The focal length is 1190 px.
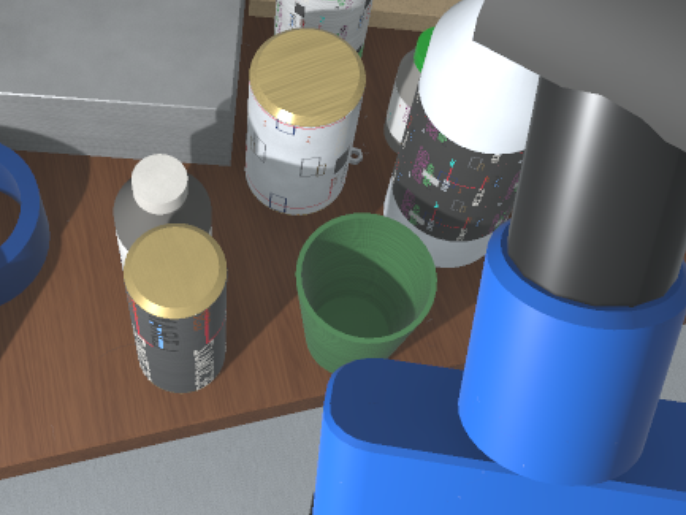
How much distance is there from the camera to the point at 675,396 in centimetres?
165.8

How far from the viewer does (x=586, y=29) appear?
0.24 m

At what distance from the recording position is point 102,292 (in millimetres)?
734

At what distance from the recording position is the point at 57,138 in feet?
2.46

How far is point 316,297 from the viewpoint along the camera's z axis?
72.0cm

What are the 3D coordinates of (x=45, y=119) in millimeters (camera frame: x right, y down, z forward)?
(-186, -86, 729)

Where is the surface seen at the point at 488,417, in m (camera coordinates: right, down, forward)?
(0.037, 0.041, 0.315)

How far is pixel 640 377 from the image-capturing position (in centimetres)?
29.7

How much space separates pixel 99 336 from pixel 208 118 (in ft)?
0.49

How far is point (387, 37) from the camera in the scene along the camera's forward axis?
0.83 m

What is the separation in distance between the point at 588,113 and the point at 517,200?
0.127ft

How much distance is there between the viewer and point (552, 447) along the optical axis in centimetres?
30.8

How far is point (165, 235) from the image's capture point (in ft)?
1.99

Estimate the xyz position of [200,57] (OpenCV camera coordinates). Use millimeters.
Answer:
(-88, -123, 725)
